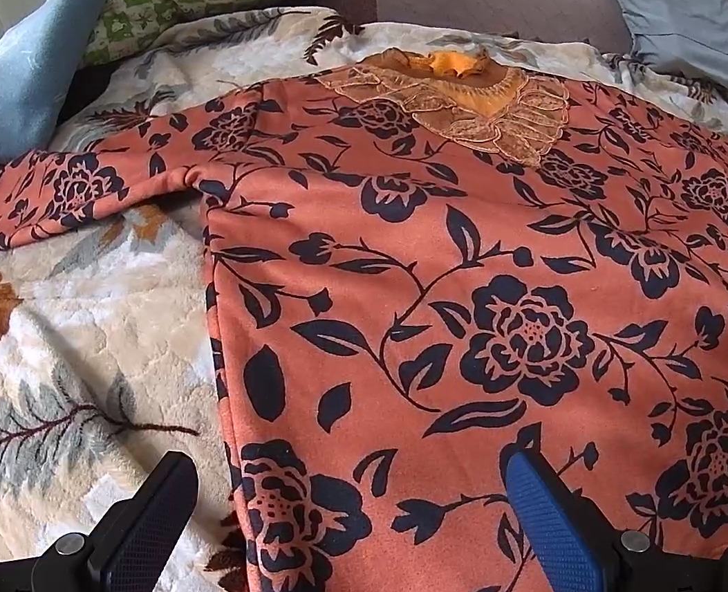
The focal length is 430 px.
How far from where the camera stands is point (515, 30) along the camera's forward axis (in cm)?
56.4

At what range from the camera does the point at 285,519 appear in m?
0.170

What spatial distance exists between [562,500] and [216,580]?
0.170 m

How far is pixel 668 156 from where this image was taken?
40.5cm

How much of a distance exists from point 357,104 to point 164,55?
0.320 meters

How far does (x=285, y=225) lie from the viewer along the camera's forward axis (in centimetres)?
27.0

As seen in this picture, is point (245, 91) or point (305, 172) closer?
point (305, 172)

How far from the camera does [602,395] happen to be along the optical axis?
213 millimetres

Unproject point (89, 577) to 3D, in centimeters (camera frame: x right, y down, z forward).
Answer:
(-5.2, 5.3, 5.7)

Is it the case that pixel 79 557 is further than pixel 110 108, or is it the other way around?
pixel 110 108

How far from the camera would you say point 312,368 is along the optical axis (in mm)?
215

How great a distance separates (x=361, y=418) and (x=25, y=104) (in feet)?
1.814

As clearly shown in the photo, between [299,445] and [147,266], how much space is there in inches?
6.25

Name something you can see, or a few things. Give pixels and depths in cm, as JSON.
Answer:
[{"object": "leaf-print blanket", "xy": [22, 346], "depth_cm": 23.3}]

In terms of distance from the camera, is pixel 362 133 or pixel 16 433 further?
pixel 362 133

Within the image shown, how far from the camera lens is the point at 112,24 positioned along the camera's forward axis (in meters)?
0.438

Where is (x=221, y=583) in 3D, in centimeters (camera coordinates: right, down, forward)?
(-6.7, 13.5, 16.4)

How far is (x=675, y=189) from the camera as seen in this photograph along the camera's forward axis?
0.371m
